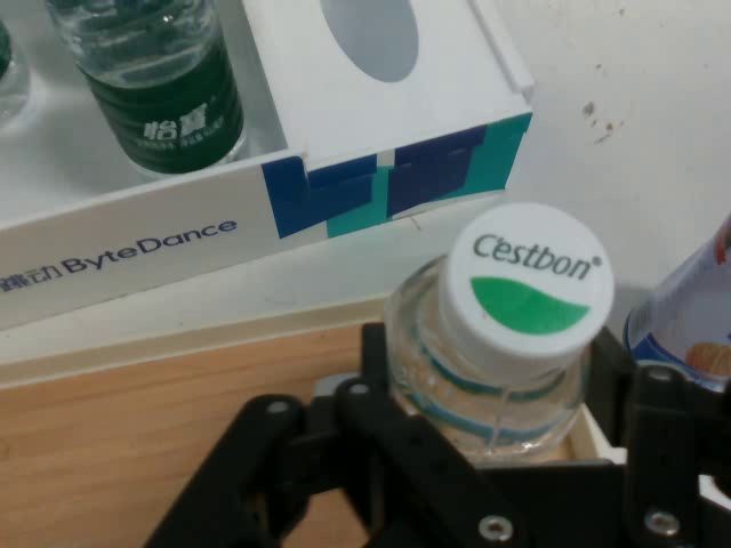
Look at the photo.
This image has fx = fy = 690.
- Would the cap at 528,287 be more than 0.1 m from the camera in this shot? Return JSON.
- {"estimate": true}
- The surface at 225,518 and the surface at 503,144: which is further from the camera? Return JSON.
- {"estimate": "surface at 503,144"}
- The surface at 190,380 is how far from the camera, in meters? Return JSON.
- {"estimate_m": 0.310}
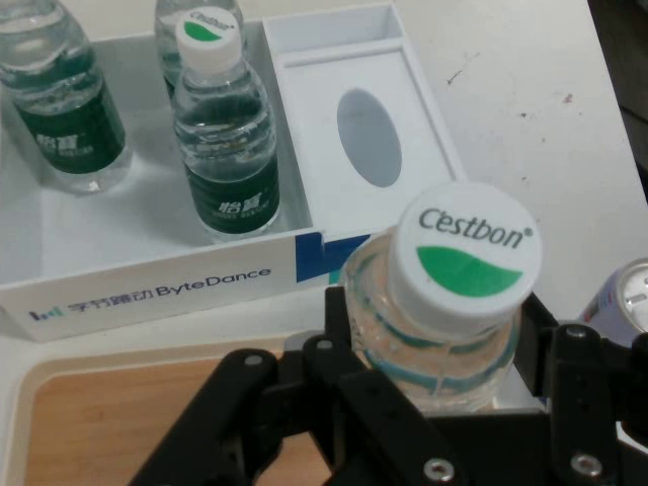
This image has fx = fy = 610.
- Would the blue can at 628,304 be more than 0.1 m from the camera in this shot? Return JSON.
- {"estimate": true}
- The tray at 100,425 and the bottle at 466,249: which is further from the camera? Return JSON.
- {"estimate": "tray"}
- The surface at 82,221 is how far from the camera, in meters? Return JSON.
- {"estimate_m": 0.462}
